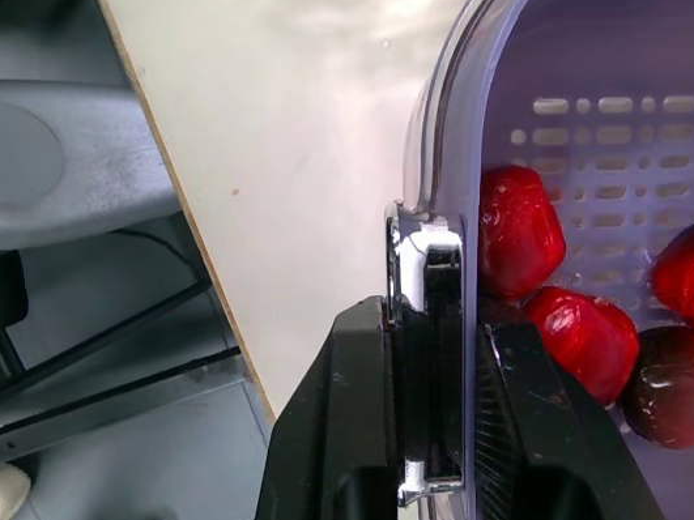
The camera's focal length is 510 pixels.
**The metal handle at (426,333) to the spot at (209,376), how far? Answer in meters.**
Somewhere around 0.837 m.

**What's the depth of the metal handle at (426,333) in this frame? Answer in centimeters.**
Roughly 7.8 cm from the viewpoint.

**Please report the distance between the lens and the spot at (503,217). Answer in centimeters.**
Depth: 11.5 cm.

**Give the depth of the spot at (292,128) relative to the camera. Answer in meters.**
I'd say 0.155 m.

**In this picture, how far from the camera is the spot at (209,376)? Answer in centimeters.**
The camera is 85.9 cm from the spot at (209,376).

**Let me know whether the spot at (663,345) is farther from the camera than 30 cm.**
no

